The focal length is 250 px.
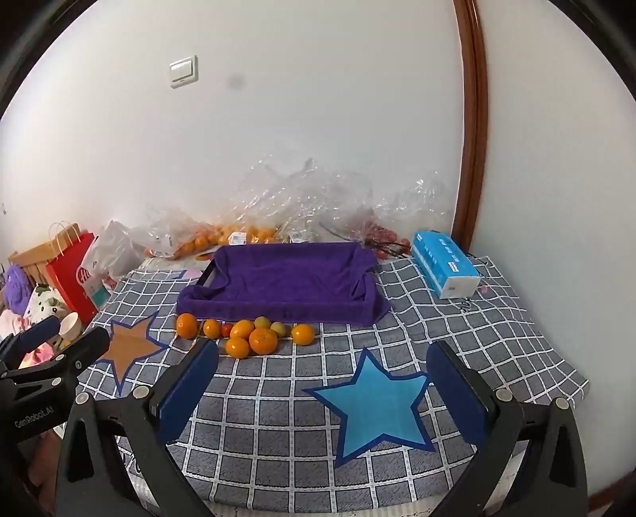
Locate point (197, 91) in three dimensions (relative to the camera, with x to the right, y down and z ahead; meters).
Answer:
(-0.334, -0.482, 0.464)

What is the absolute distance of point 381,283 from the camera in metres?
0.472

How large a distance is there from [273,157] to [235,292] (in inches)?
14.55

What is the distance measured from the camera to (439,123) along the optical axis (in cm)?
53.5

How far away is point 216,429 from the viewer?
235 millimetres

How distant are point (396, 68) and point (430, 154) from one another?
26.5 cm

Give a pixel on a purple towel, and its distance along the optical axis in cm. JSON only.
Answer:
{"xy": [286, 278], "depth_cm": 49.0}

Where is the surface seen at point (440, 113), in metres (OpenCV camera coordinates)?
(0.327, -0.434, 0.519)

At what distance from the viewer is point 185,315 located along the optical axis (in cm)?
35.9

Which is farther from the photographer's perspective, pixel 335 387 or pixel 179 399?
pixel 335 387

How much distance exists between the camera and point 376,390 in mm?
283

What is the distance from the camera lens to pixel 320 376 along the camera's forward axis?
0.310 m

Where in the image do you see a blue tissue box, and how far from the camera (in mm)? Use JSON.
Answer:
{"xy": [445, 265], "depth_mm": 408}

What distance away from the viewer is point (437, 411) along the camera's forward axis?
0.245 m

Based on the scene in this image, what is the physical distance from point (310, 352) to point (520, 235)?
0.539 meters

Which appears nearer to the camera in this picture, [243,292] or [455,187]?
[243,292]

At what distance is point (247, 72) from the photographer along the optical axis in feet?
1.481

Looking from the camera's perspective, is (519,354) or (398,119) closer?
(519,354)

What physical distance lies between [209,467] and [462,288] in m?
0.485
